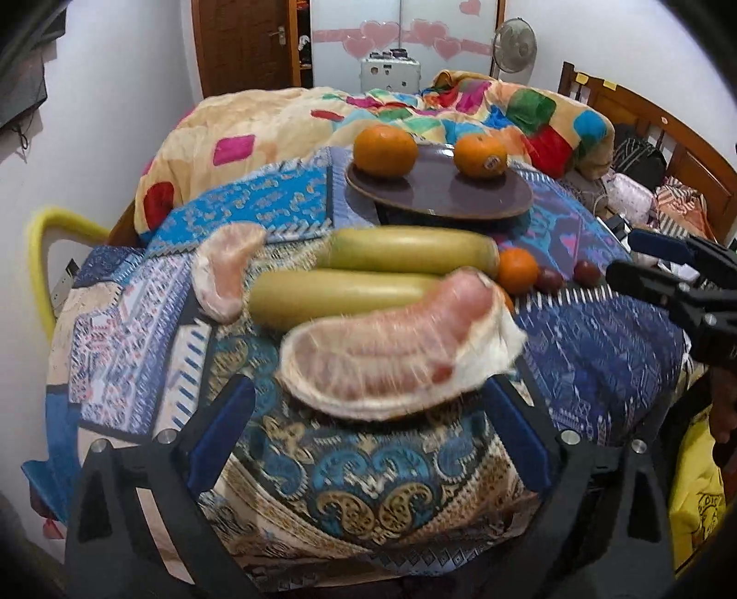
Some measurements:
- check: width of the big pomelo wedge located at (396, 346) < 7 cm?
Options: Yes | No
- Yes
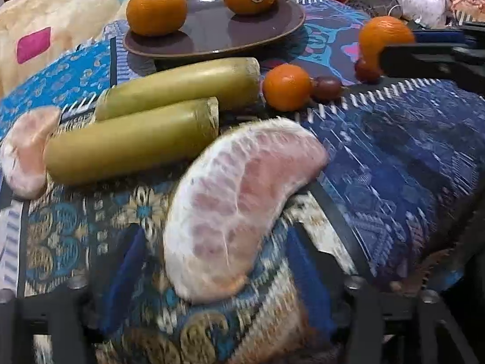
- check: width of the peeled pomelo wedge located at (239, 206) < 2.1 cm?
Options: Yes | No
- No
